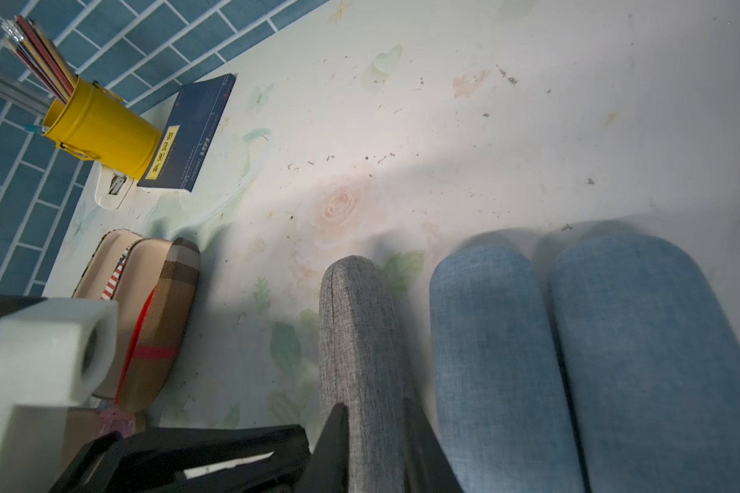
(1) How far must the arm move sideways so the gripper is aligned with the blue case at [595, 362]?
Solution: About 98 millimetres to the right.
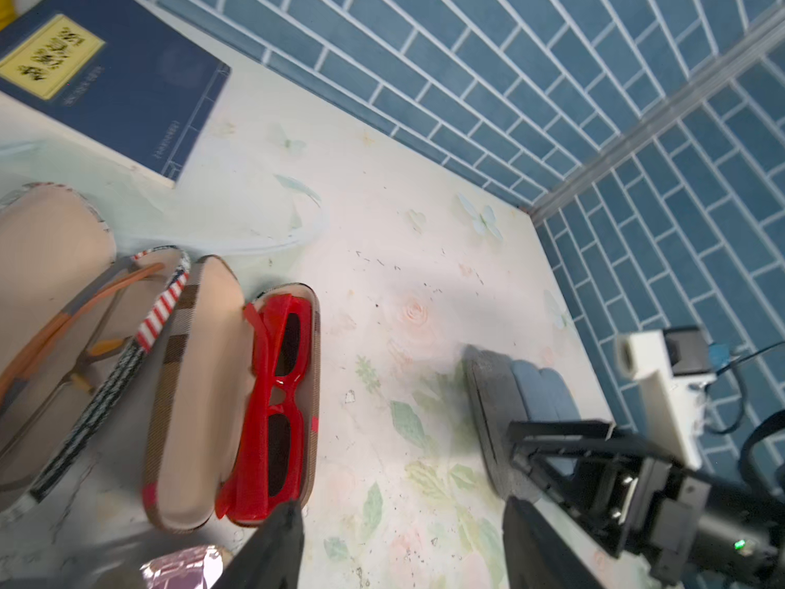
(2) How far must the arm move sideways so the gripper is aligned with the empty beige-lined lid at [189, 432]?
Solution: About 120 millimetres to the left.
